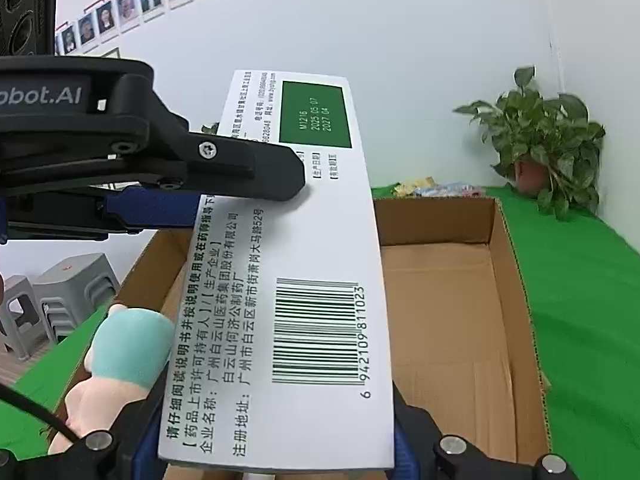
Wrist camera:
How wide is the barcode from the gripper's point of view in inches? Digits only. 1.0
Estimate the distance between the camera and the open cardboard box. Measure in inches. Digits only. 12.1
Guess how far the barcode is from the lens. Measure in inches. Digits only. 4.0
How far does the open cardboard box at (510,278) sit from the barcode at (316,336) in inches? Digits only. 11.9
